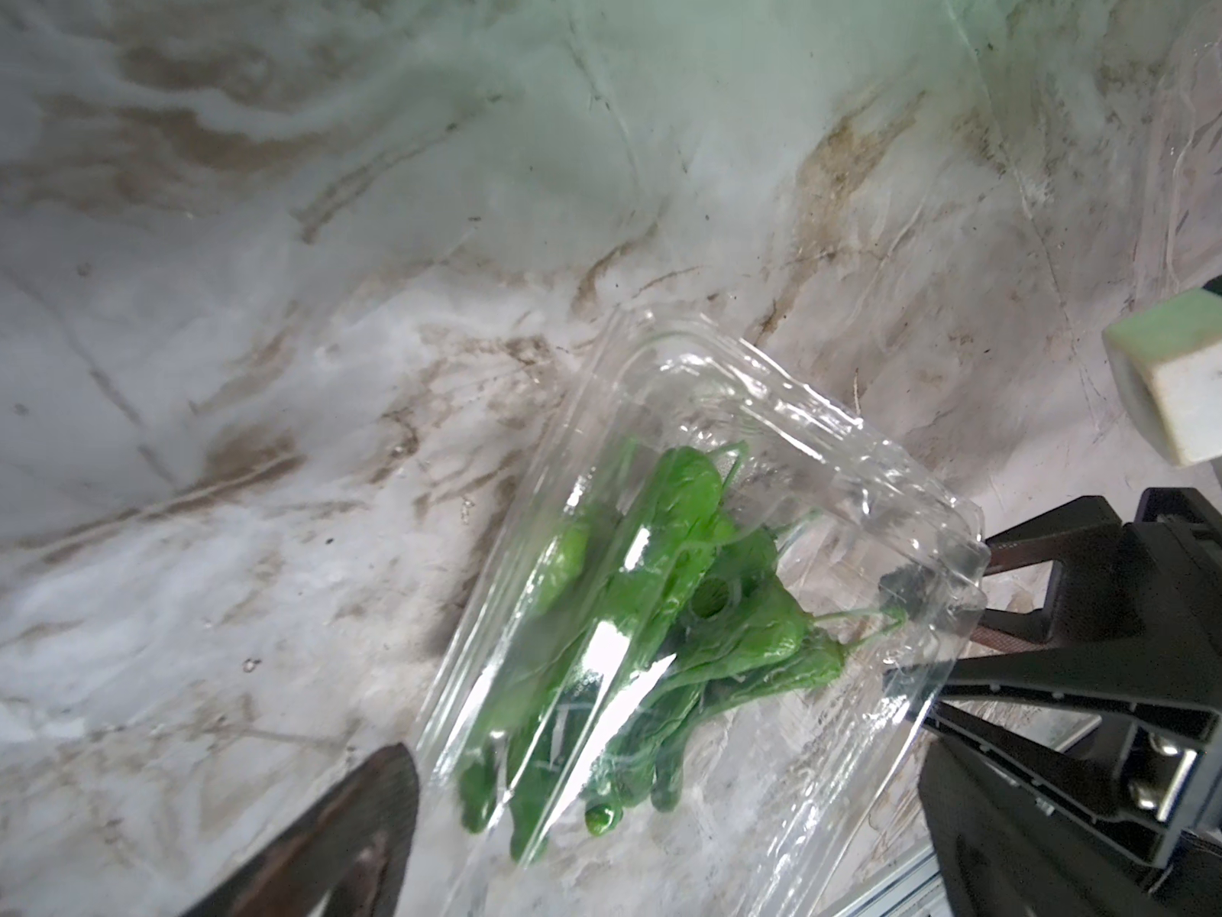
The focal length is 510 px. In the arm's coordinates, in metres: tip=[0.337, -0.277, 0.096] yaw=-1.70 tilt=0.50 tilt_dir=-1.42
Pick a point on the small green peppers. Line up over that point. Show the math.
Small green peppers: at (661, 571)
Going straight down, the gripper lands at: (597, 635)
Error right in the image ≈ 0.017 m
Error up in the image ≈ 0.013 m
Image right, in the arm's axes = (cos(yaw), sin(yaw)) = (cos(-1.70), sin(-1.70)) = (-0.129, -0.992)
Image up, in the arm's axes = (-sin(yaw), cos(yaw)) = (0.992, -0.129)
Move = error right × image right + error up × image up = 0.017 × (-0.129, -0.992) + 0.013 × (0.992, -0.129) = (0.011, -0.019) m
Target = tip + move = (0.337, -0.277) + (0.011, -0.019) = (0.348, -0.296) m
Distance to move = √(0.011² + (-0.019)²) = 0.022 m
Lined up before the move (within 0.02 m)? 0.022 ≥ 0.02, so no
